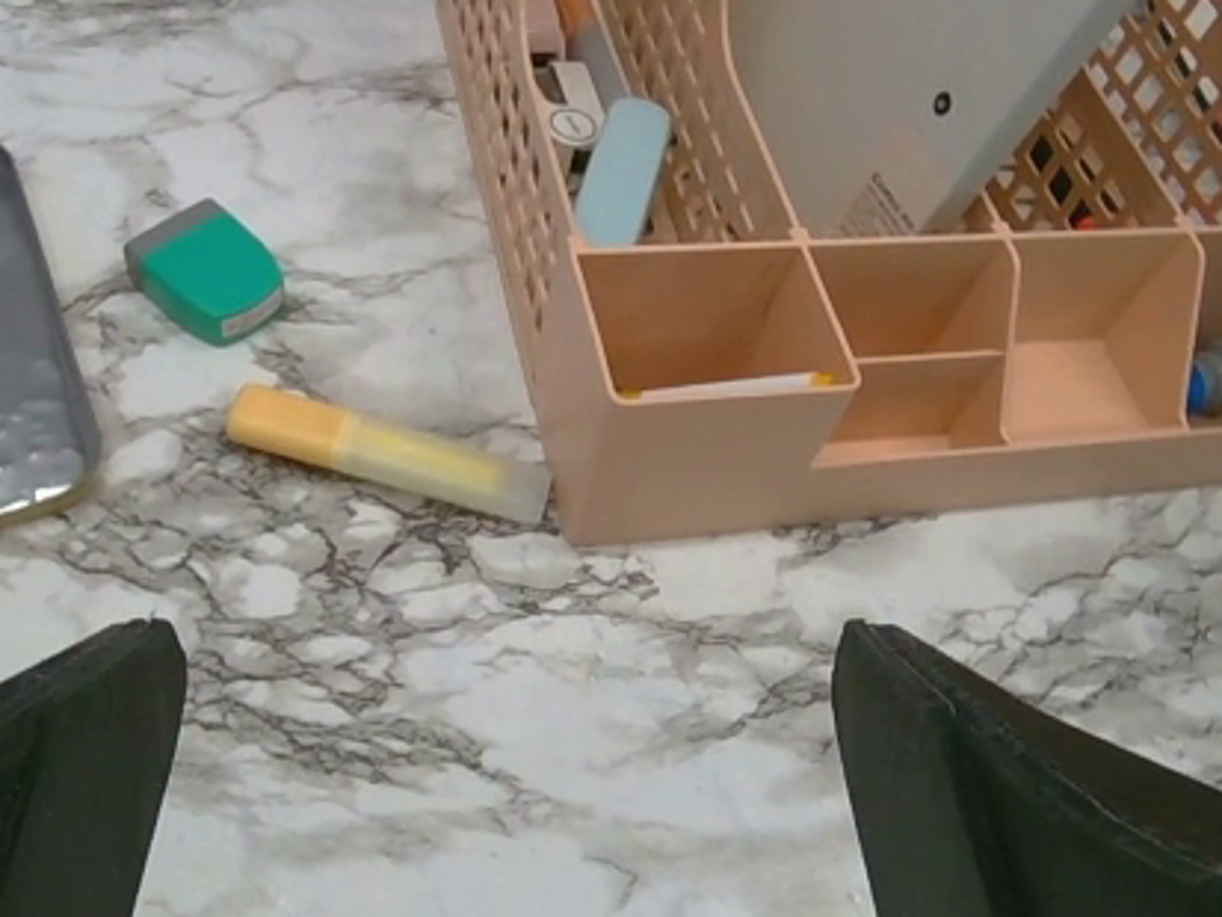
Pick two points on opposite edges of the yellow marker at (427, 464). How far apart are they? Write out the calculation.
True size ≈ 11.6 cm
Opposite edges: (232, 409), (545, 498)
Apparent size = √((545 - 232)² + (498 - 409)²) = 325 px
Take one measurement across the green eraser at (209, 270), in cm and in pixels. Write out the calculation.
True size ≈ 4.5 cm
Opposite edges: (166, 314), (248, 232)
Apparent size = √((248 - 166)² + (314 - 232)²) = 116 px
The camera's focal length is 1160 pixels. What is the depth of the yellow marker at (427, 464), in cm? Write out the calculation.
Depth = focal length · true size / apparent size = 1160 · 11.6 / 325 = 41.4 cm
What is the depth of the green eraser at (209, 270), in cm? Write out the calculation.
Depth = focal length · true size / apparent size = 1160 · 4.5 / 116 = 45.0 cm
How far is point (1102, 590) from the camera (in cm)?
45.1
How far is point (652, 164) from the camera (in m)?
0.463
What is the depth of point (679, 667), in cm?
40.6
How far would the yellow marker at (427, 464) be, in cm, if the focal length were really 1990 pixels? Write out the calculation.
Depth = focal length · true size / apparent size = 1990 · 11.6 / 325 = 71.0 cm
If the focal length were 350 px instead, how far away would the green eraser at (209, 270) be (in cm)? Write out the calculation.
Depth = focal length · true size / apparent size = 350 · 4.5 / 116 = 13.6 cm
